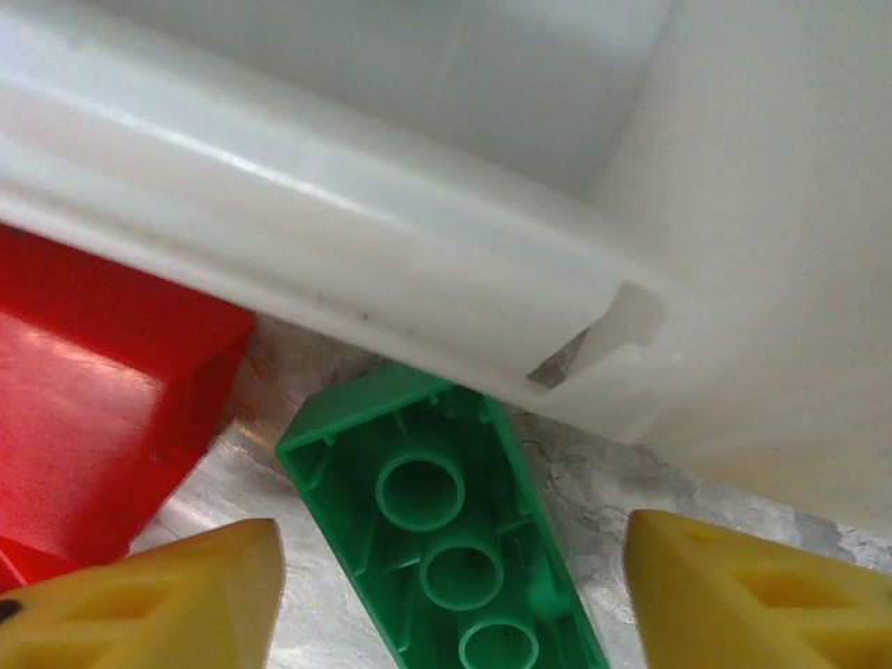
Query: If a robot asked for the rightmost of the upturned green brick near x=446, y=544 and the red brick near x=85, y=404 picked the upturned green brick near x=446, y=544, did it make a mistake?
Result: No
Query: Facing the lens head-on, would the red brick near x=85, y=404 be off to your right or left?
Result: Right
